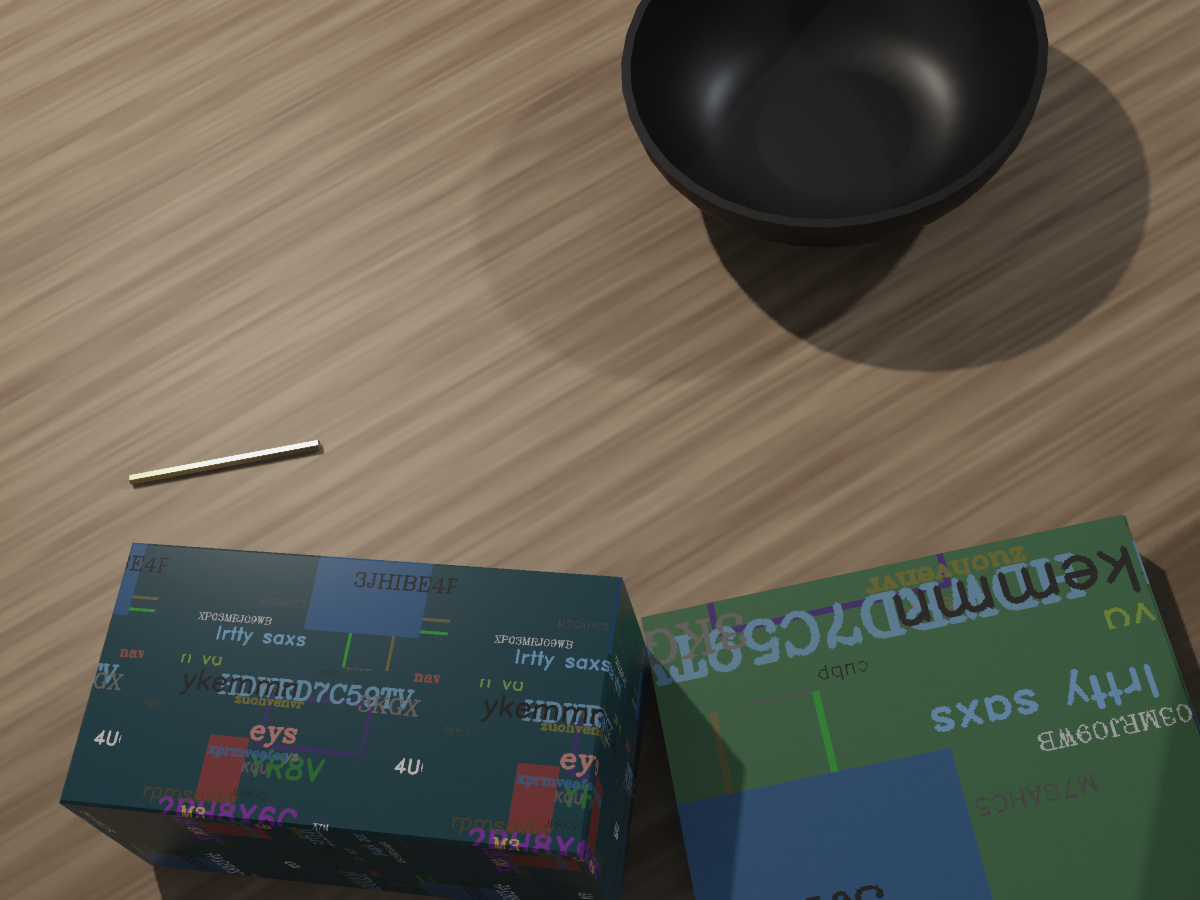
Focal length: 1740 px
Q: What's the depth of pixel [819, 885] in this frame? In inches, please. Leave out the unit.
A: 17.9
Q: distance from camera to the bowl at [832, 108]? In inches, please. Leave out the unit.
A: 23.1
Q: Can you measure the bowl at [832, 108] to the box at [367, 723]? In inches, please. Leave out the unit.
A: 10.7
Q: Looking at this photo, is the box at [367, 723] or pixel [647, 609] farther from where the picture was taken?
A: pixel [647, 609]
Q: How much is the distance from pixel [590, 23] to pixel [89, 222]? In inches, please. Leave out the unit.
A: 7.6
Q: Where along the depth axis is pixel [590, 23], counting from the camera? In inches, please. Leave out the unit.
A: 24.6
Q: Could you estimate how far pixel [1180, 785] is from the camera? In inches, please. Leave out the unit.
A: 17.8
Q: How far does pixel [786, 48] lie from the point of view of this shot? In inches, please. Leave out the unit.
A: 23.6
